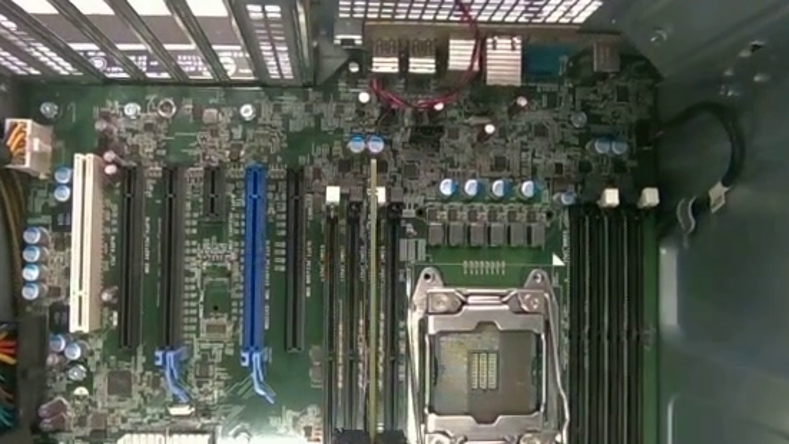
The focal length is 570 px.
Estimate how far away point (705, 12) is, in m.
0.200
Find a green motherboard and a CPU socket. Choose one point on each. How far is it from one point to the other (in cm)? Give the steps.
Green motherboard: pixel (381, 199), depth ~ 27.0 cm
CPU socket: pixel (486, 396), depth ~ 28.3 cm
Offset across the image ~ 11.2 cm
Depth offset = 28.3 - 27.0 = 1.3 cm
Total distance = sqrt(offset across the image**2 + depth offset**2) = sqrt(11.2**2 + 1.3**2) = 11.3 cm
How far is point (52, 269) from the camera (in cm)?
28.2
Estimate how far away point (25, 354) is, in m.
0.261
